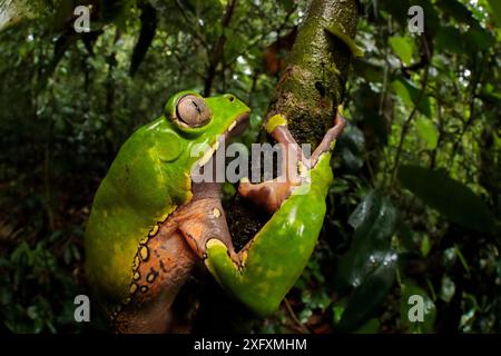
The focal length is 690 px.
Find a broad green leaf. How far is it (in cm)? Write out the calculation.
Pixel: (367, 259)
Opposite edges: (355, 328), (380, 193)
Span in pixels = sqrt((380 - 355)**2 + (328 - 193)**2) = 137 px
Real span ~ 13.0 cm
Distance from the camera = focal length * real span / span in pixels = 690 * 13.0 / 137 = 65.5 cm
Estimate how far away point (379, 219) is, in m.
0.67
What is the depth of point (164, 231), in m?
0.49
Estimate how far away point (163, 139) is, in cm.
49.2
